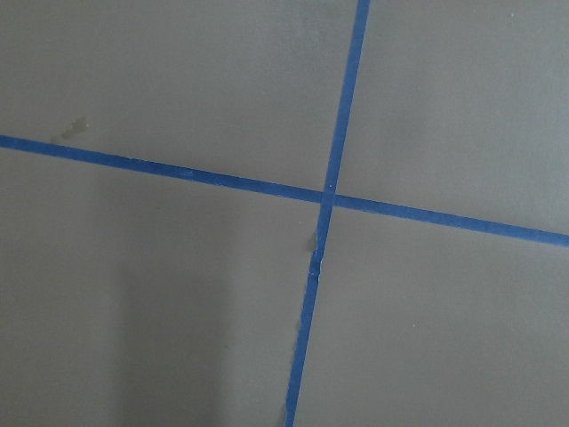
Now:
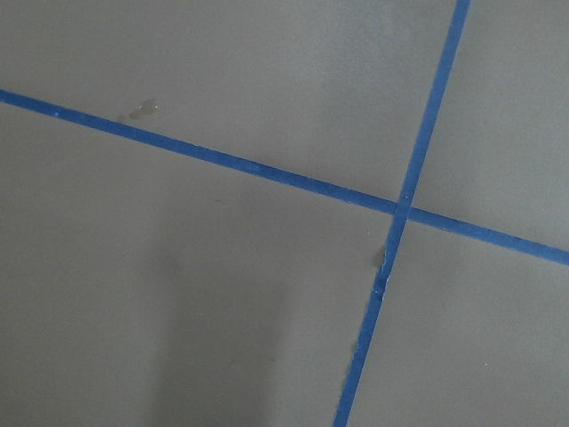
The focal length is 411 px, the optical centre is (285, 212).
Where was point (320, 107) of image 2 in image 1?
[243, 110]
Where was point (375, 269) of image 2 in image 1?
[309, 253]
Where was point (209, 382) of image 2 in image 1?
[170, 374]
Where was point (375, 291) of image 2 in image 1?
[311, 273]
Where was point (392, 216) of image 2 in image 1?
[319, 204]
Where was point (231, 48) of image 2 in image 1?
[153, 62]
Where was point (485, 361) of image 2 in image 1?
[413, 323]
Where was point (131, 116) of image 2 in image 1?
[63, 136]
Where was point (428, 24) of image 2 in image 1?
[334, 24]
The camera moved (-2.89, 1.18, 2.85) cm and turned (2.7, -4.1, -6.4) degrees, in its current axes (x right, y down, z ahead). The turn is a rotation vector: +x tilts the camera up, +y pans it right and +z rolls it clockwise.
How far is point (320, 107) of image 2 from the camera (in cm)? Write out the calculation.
In image 1: (243, 110)
Lens distortion: small
With the camera's turn undone = (243, 110) rotated by (-2.7, 4.1, 6.4) degrees = (283, 128)
Parallax in x = 283 − 320 = -37 px
Pixels from centre = 283 − 285 = -2 px
Depth = (focal length × move right − pixels from centre × move ahead) / parallax = (411 × (-2.89) − (-2) × 2.85) / (-37) = (-1187.79 − (-5.7)) / (-37) = -1182.09 / (-37) = 31.9 cm
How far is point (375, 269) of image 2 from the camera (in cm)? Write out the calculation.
In image 1: (309, 253)
Lens distortion: small
With the camera's turn undone = (309, 253) rotated by (-2.7, 4.1, 6.4) degrees = (333, 277)
Parallax in x = 333 − 375 = -42 px
Pixels from centre = 333 − 285 = 48 px
Depth = (focal length × move right − pixels from centre × move ahead) / parallax = (411 × (-2.89) − 48 × 2.85) / (-42) = (-1187.79 − 136.8) / (-42) = -1324.59 / (-42) = 31.5 cm
